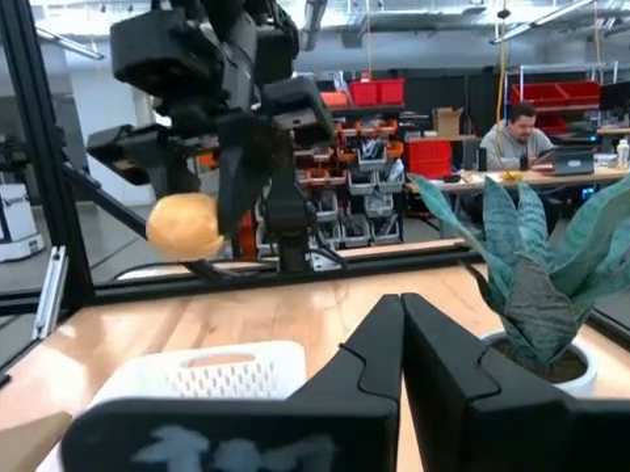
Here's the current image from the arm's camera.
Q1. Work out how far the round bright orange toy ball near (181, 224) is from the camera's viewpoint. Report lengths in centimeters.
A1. 25.8 centimeters

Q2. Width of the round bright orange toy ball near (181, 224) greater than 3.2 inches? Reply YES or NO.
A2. NO

